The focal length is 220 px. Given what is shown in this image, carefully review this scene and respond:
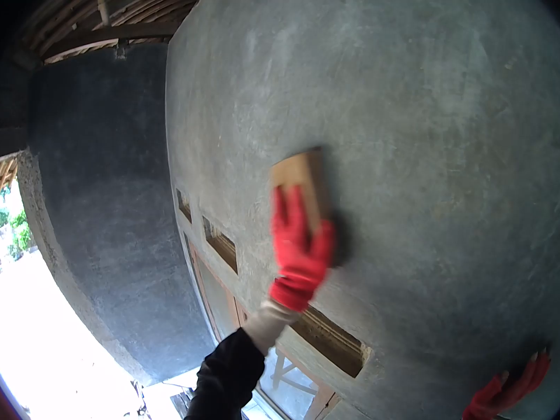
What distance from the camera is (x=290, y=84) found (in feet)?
1.059

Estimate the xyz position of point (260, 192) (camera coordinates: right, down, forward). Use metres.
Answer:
(-0.043, -0.038, 0.473)

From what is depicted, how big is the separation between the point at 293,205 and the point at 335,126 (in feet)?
0.421

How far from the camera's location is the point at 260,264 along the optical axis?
1.821ft

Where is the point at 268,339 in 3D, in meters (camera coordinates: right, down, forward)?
(-0.020, 0.202, 0.292)

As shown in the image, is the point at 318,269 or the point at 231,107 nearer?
the point at 318,269

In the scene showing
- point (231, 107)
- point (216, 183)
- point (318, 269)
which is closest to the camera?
point (318, 269)

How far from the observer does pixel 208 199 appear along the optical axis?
0.761m

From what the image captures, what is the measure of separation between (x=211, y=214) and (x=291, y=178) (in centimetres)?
53.1

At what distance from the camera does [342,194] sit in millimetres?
299

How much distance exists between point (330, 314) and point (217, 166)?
0.509 metres

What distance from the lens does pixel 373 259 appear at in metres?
0.279

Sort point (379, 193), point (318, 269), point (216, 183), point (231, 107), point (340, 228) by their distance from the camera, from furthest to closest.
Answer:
point (216, 183)
point (231, 107)
point (340, 228)
point (318, 269)
point (379, 193)

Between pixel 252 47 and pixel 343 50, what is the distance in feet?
0.811

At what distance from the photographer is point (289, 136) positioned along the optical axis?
35.8 cm

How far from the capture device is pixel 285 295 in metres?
0.292

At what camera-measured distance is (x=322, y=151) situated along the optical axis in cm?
30.6

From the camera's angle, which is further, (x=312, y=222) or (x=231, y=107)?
(x=231, y=107)

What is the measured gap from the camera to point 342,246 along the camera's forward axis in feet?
1.050

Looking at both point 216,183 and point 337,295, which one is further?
point 216,183

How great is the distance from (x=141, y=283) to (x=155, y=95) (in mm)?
1353

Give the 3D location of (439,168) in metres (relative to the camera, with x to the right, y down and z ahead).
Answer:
(0.171, -0.047, 0.183)

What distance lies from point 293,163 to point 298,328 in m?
0.440
